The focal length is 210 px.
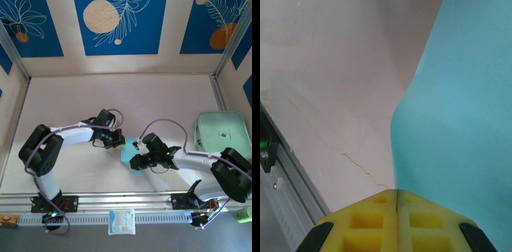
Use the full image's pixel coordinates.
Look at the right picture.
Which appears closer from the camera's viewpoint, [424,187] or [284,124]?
[424,187]

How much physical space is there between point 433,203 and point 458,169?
0.04m

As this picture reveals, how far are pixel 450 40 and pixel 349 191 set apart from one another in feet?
0.48

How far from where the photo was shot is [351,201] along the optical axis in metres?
0.18

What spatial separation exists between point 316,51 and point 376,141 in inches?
4.75

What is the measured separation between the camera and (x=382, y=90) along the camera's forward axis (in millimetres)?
148

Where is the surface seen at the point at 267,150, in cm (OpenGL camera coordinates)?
(-17.7, -3.7, -31.4)

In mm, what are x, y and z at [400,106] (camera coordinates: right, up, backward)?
(10, 13, -137)

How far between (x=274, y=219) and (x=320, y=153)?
0.20 metres

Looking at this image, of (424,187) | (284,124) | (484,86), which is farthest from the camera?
(284,124)

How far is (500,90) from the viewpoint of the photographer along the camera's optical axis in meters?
0.09

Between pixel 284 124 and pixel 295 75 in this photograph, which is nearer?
pixel 295 75

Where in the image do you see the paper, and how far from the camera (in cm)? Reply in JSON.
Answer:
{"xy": [489, 105], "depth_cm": 9.7}

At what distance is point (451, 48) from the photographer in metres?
0.11

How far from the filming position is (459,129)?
0.11 meters

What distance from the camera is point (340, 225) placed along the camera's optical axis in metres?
0.06

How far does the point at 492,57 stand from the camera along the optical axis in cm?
9.5

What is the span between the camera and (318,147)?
0.22m
